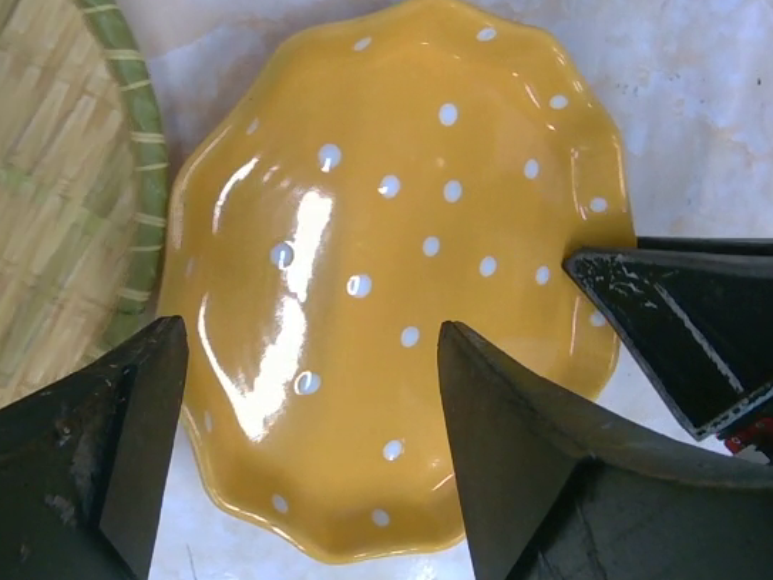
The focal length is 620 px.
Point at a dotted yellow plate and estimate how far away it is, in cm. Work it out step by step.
Position in the image: (396, 187)
Edges: (362, 18), (435, 547)
Apparent size = sqrt((435 - 362)^2 + (547 - 18)^2) = 534 px
Real size: about 19.0 cm
Distance from the camera = focal length * real size / apparent size = 620 * 19.0 / 534 = 22.1 cm
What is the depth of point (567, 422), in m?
0.085
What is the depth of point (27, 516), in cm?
6.7
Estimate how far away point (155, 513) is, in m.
0.124
